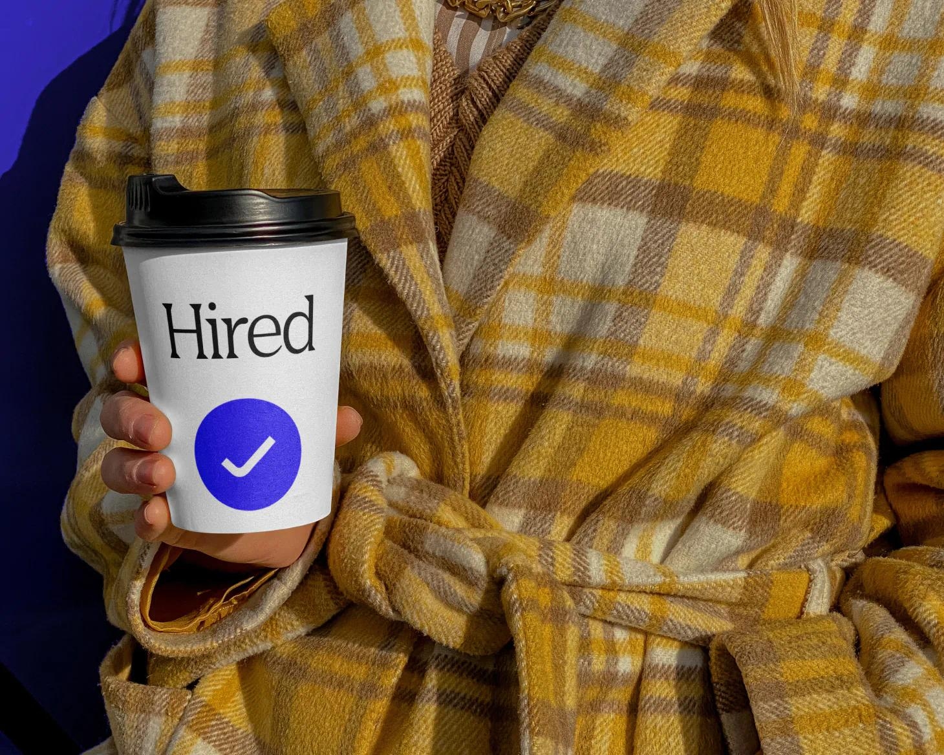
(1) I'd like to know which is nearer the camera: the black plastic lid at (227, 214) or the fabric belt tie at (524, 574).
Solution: The black plastic lid
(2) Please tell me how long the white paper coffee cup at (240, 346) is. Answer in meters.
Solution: Approx. 0.129 meters
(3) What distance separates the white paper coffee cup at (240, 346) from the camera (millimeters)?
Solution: Approx. 499 millimeters
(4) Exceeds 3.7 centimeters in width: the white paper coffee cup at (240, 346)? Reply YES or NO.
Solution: YES
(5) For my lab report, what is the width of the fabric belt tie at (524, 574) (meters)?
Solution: Approx. 0.051 meters
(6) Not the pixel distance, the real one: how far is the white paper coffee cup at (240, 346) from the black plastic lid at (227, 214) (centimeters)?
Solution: Approx. 5.1 centimeters
